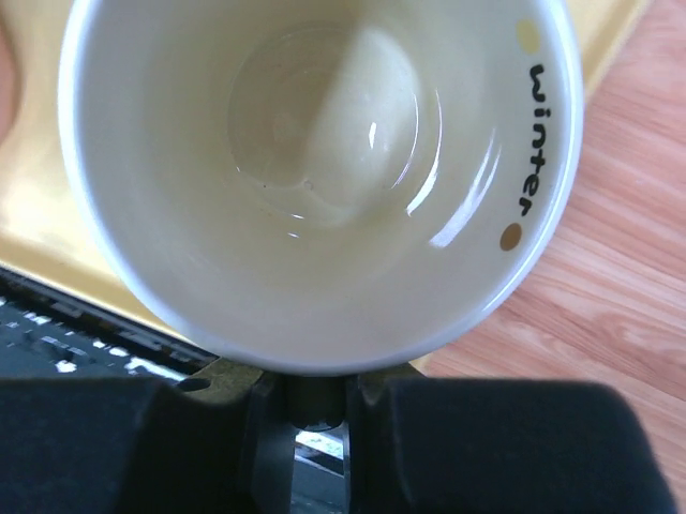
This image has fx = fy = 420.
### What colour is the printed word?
The printed word is black.

### Given the cream cup at (322, 161) and the spot at pixel (644, 250), return the one farther from the camera.
the spot at pixel (644, 250)

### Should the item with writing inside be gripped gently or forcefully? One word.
Gently

### If you measured straight from the cream cup at (322, 161) to the spot at pixel (144, 88) with a ruler, what would you get?
2.8in

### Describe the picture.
A glossy, pale cup with "winter" printed inside it is seen from above at the dark gripper's jaws, over a yellowish tray and a wood-grain surface.

### Which of the spot at pixel (296, 458) or the spot at pixel (405, 44) is the shorter distance from the camera?
the spot at pixel (296, 458)

